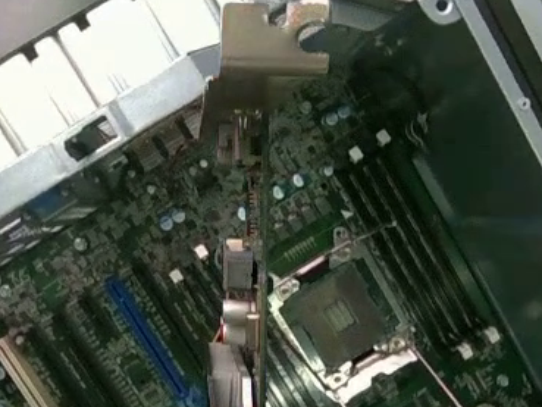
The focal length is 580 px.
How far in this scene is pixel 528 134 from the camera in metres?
0.25

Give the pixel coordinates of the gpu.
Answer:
[238, 350]

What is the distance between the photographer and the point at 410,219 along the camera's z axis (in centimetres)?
39.3

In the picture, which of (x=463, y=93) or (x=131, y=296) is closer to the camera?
(x=463, y=93)

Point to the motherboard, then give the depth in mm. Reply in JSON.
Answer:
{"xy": [99, 328], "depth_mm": 365}

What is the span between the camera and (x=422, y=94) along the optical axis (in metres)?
0.33

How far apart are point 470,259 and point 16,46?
33.0 centimetres

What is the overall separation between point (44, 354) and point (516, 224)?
11.38 inches

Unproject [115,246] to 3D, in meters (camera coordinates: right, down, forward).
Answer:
(-0.101, 0.028, 0.368)

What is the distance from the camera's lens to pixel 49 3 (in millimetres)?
378

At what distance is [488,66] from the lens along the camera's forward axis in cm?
24.6

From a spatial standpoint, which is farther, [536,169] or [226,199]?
[226,199]

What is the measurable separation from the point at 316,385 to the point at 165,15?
0.27m

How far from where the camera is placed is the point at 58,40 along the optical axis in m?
0.39

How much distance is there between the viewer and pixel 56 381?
1.181ft

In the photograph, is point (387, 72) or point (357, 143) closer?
point (387, 72)

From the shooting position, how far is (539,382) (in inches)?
15.64

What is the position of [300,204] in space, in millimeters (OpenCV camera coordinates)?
(18, 2, 384)

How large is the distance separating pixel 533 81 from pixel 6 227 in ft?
0.76
